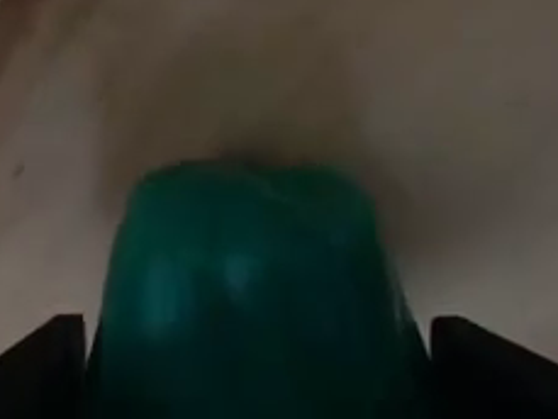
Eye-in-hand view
Query: What is the distance between the camera and pixel <120, 415>?
Options: 95 millimeters | 175 millimeters
Result: 95 millimeters
Query: What is the distance between the camera and the green pepper seen at <259, 383>?
Options: 154 millimeters | 92 millimeters
Result: 92 millimeters
Query: What is the distance between the camera and pixel <495, 364>?
Options: 92 millimeters | 59 millimeters
Result: 92 millimeters
Query: What is the distance between the camera and pixel <288, 215>?
Options: 97 millimeters | 182 millimeters
Result: 97 millimeters
Query: What is the distance between the camera and pixel <337, 76>?
Options: 107 millimeters | 154 millimeters
Result: 107 millimeters
